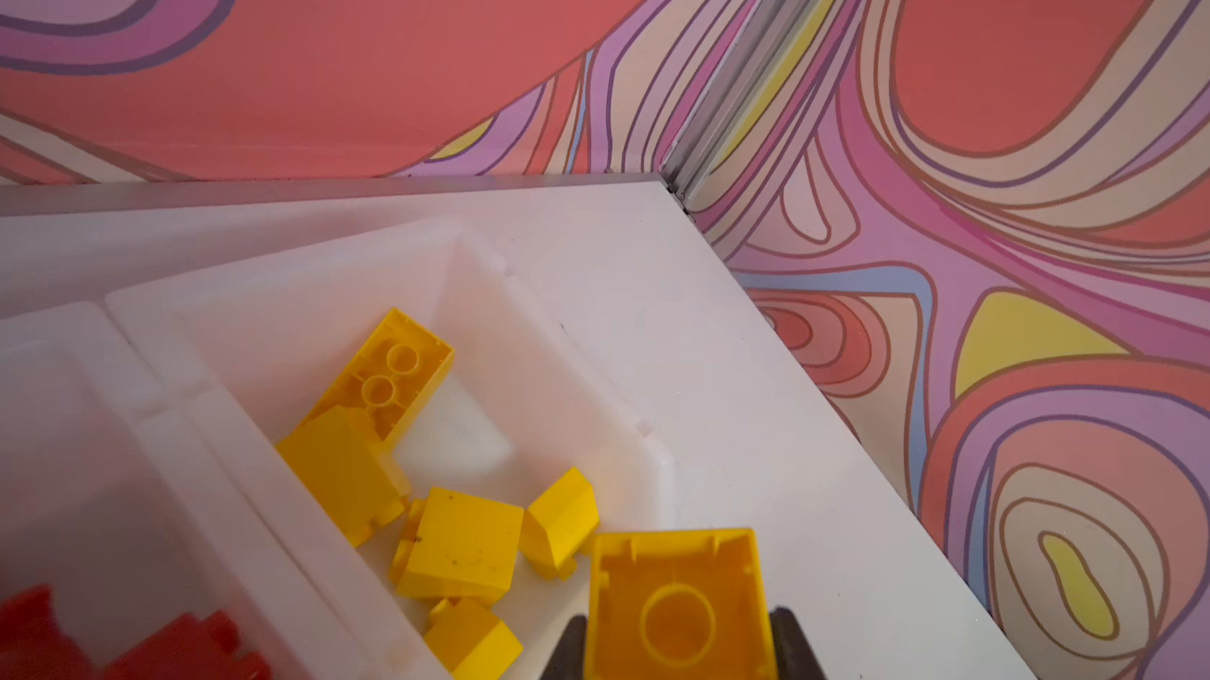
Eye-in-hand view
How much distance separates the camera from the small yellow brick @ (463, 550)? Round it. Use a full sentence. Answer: The depth of the small yellow brick @ (463, 550) is 19 centimeters.
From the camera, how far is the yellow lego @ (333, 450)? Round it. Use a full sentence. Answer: From where the picture was taken, the yellow lego @ (333, 450) is about 17 centimeters away.
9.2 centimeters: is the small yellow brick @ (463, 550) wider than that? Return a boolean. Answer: False
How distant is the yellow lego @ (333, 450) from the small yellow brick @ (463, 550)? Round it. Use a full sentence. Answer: A string stretched from the small yellow brick @ (463, 550) to the yellow lego @ (333, 450) would measure 6 centimeters.
